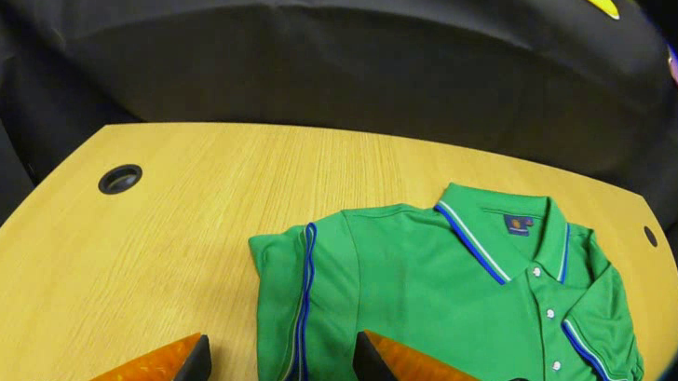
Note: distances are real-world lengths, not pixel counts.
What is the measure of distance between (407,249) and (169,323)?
18.6 cm

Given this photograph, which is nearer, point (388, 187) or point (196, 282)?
point (196, 282)

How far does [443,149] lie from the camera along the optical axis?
0.377 meters

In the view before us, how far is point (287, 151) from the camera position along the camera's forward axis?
32.4 centimetres

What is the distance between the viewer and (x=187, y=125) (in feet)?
1.160

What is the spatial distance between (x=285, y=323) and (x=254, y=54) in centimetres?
30.1

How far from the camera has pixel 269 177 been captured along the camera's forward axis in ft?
0.924

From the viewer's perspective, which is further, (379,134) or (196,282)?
(379,134)

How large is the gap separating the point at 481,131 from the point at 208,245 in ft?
1.190

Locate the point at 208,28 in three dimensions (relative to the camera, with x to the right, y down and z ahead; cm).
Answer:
(-13.0, -20.7, 25.8)

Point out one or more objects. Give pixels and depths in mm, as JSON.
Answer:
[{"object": "green polo shirt", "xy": [439, 300], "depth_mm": 193}]

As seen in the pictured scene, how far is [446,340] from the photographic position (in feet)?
0.543

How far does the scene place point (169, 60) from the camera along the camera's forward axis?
0.924 feet

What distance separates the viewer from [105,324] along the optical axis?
13.3 cm

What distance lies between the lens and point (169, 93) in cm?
32.0

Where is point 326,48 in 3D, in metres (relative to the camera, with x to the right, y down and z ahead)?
(-0.007, -0.174, 0.289)

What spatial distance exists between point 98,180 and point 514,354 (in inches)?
16.83
